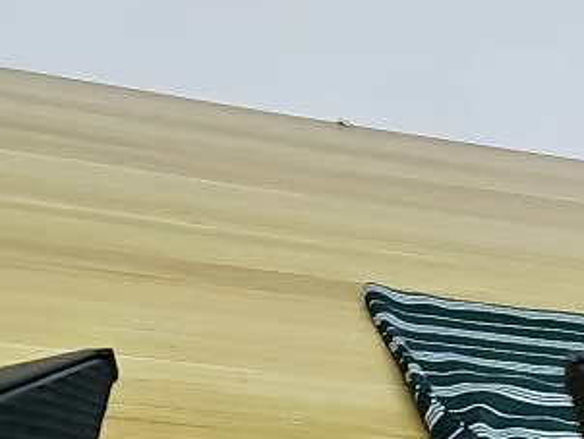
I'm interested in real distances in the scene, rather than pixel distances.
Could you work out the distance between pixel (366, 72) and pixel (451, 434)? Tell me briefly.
Around 61.7 cm, point to point.
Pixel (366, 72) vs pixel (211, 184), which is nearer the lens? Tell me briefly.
The nearer one is pixel (211, 184).
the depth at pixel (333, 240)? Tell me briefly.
About 45.7 cm.
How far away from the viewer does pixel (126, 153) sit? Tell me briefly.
55.4 cm.
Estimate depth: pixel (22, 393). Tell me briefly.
Roughly 7.1 cm.
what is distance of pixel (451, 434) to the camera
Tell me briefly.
24.6 cm, roughly.
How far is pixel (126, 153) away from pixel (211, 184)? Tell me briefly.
Just about 9.1 cm.
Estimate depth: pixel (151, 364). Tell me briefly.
Looks like 27.9 cm.
